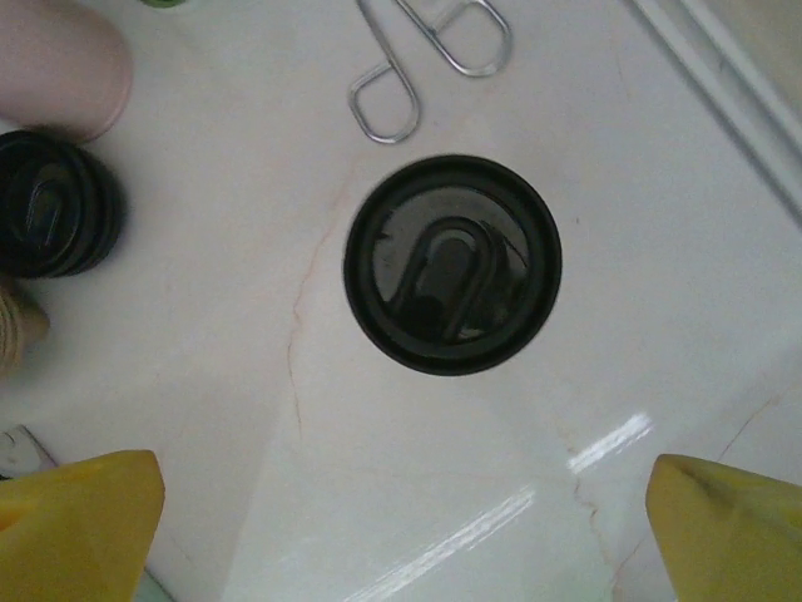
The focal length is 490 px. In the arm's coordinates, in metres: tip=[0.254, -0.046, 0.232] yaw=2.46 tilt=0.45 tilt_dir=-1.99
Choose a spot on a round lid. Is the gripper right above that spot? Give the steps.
Round lid: pixel (451, 264)
Spot straight below the gripper: (437, 378)
Error right in the picture ≈ 0.006 m
Error up in the picture ≈ 0.045 m
Picture right, in the arm's axes = (cos(yaw), sin(yaw)) = (cos(2.46), sin(2.46)) = (-0.777, 0.630)
Picture up, in the arm's axes = (-sin(yaw), cos(yaw)) = (-0.630, -0.777)
Move = error right * picture right + error up * picture up = 0.006 * (-0.777, 0.630) + 0.045 * (-0.630, -0.777) = (-0.033, -0.031) m
Target = tip + move = (0.254, -0.046) + (-0.033, -0.031) = (0.221, -0.077) m
Length of the move = sqrt((-0.033)^2 + (-0.031)^2) = 0.045 m
Lined up (within 0.02 m)? 0.045 >= 0.02, so no
